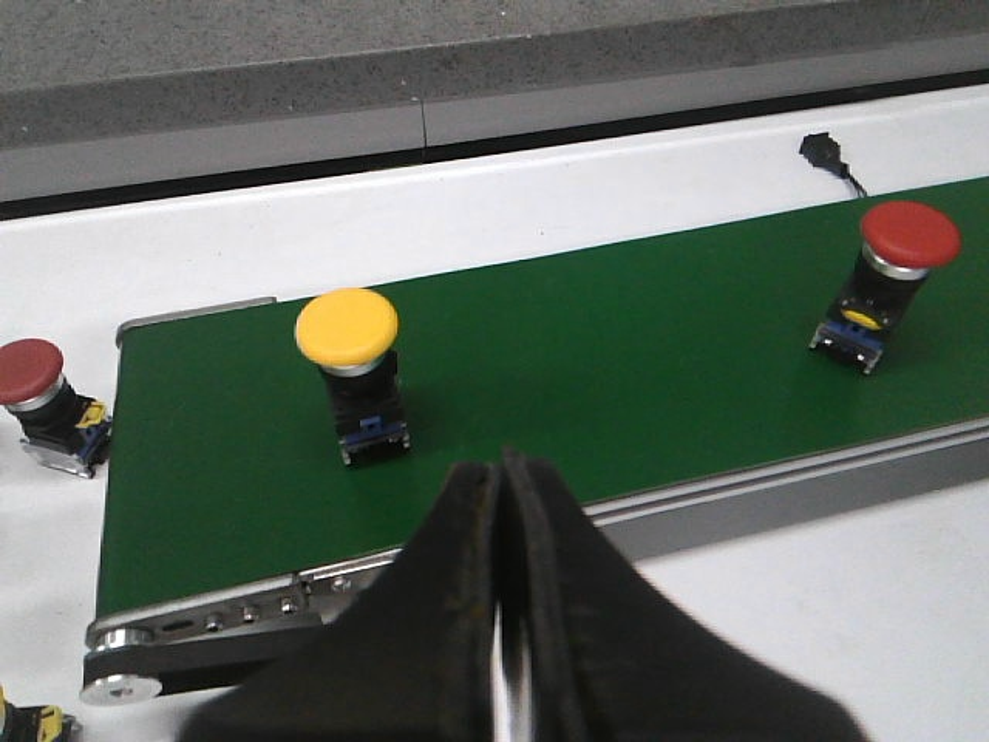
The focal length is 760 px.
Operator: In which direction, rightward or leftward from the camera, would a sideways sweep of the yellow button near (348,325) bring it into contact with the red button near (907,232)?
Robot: rightward
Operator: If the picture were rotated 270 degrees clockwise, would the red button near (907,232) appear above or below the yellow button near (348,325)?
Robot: above
